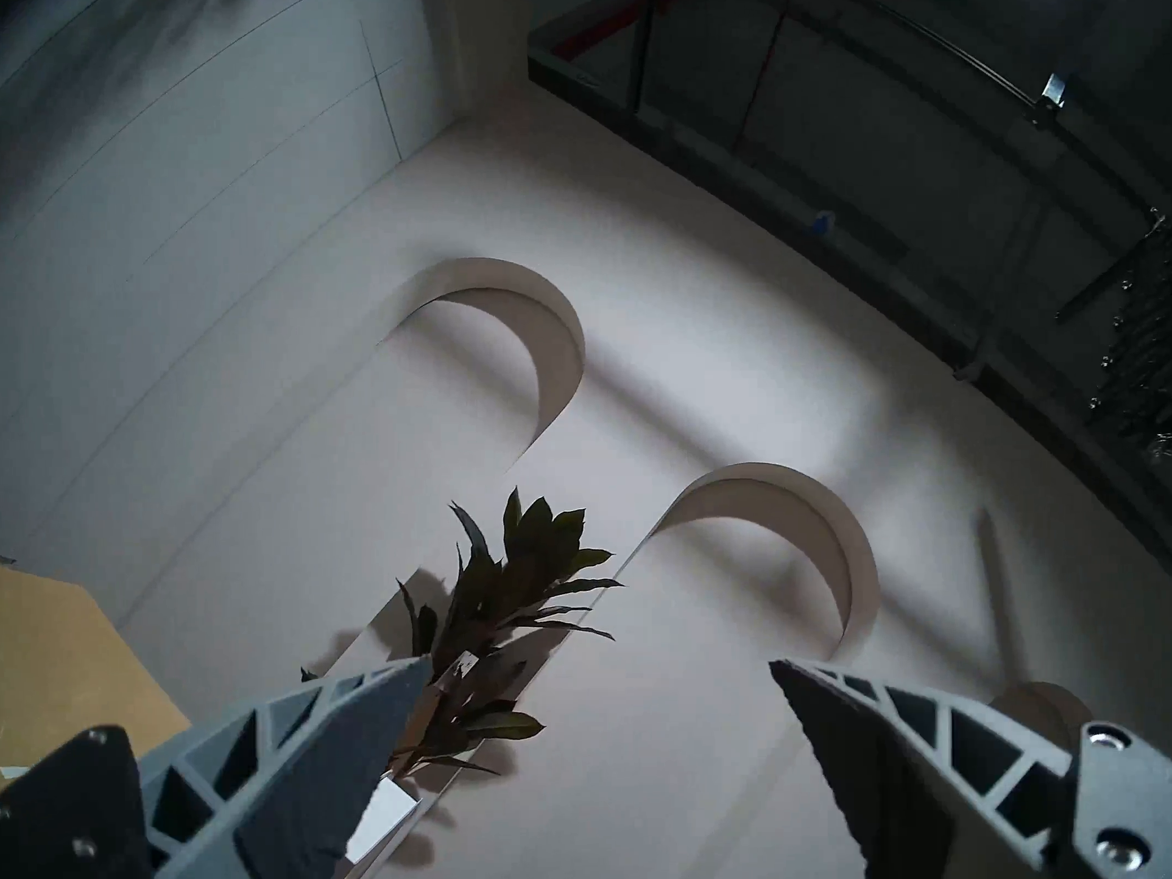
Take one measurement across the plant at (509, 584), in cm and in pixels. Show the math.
True span: about 71.3 cm
Endpoints: (500, 737), (516, 489)
Span in pixels = sqrt((516 - 500)^2 + (737 - 489)^2) = 249 px
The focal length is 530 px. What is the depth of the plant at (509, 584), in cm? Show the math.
Distance from the camera = focal length * true span / span in pixels = 530 * 71.3 / 249 = 151.8 cm
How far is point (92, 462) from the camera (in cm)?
161.8
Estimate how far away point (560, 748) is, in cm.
173.5
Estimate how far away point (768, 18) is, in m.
2.824
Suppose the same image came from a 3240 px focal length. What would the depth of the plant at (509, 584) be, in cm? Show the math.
Distance from the camera = focal length * true span / span in pixels = 3240 * 71.3 / 249 = 927.8 cm
